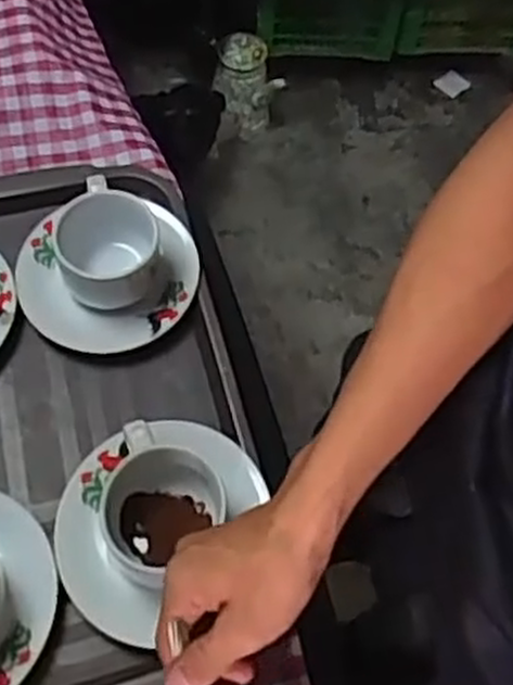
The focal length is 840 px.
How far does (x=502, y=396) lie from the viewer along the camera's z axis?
1.426 ft

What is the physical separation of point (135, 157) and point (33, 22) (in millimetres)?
173

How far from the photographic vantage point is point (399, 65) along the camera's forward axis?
1.697m

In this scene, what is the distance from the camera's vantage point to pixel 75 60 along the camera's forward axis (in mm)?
799

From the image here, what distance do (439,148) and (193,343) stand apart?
1.131 m

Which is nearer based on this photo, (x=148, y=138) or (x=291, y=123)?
(x=148, y=138)

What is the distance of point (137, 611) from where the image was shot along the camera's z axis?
1.977 ft

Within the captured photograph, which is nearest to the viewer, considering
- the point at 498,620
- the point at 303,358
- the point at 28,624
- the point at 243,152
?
the point at 498,620

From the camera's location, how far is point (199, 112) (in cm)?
139.5

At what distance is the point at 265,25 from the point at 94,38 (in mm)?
671

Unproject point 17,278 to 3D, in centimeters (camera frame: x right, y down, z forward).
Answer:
(-19.1, -5.2, 67.8)

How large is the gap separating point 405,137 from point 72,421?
118.2 cm

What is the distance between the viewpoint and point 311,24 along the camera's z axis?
1.480 m

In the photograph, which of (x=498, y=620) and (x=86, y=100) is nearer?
(x=498, y=620)

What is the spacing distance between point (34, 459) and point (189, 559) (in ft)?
0.728

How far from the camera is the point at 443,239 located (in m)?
0.425

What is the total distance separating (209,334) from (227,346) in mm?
17

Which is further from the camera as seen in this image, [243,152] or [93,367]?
[243,152]

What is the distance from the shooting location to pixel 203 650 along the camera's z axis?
18.60 inches

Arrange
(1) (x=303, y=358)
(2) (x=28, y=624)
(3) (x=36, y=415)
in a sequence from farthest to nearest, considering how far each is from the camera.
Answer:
(1) (x=303, y=358) → (3) (x=36, y=415) → (2) (x=28, y=624)

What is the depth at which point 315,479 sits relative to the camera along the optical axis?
46.1cm

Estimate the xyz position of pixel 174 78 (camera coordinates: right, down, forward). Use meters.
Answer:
(-0.159, -0.504, 1.560)

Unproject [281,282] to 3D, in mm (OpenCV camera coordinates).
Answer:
(44, -107, 1485)
